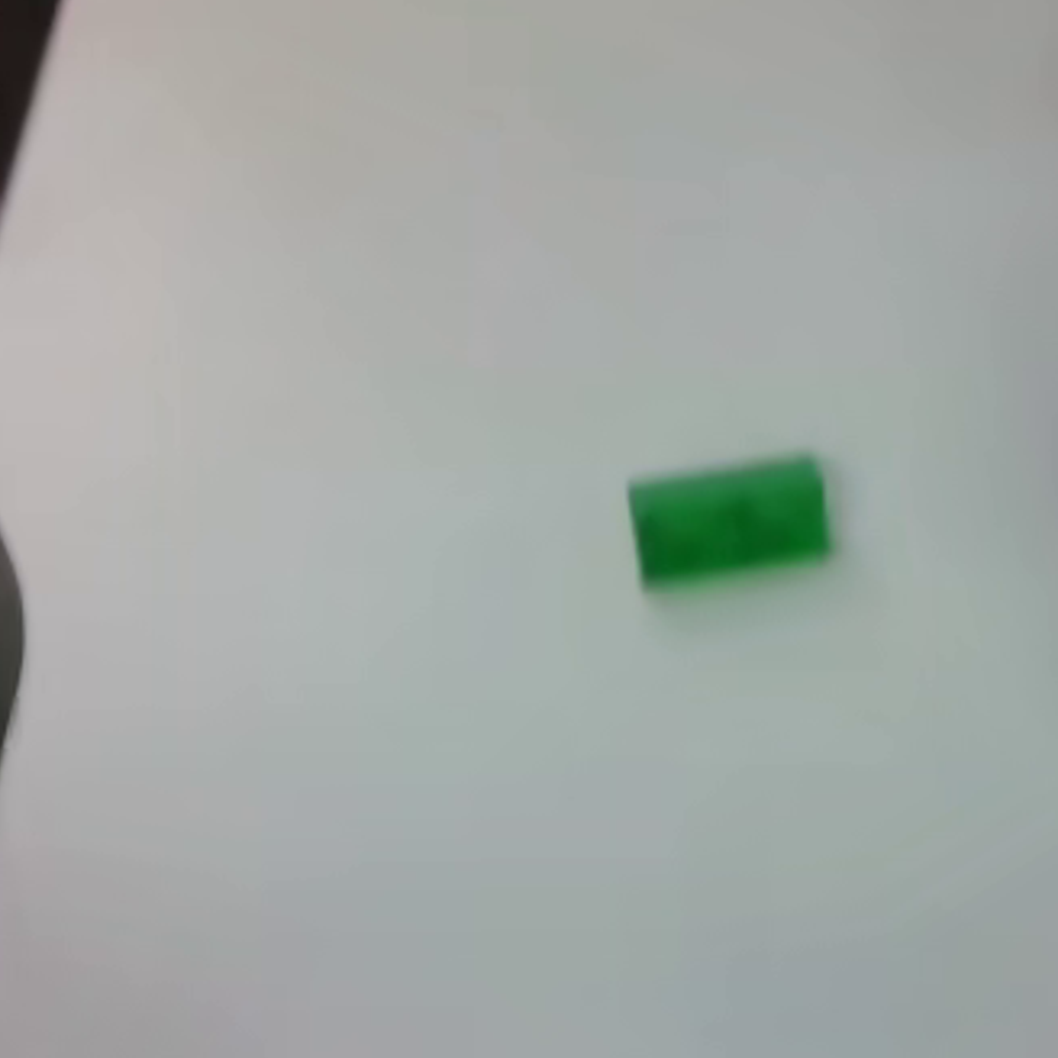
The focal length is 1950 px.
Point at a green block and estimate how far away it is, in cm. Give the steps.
Position in the image: (756, 514)
Edge pixels: (638, 535), (822, 506)
Apparent span = √((822 − 638)² + (535 − 506)²) = 186 px
Real span ≈ 3.0 cm
Distance from the camera = focal length × real span / apparent span = 1950 × 3.0 / 186 = 31.5 cm
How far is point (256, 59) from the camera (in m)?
0.36
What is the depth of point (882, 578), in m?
0.32
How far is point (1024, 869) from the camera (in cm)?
29.8
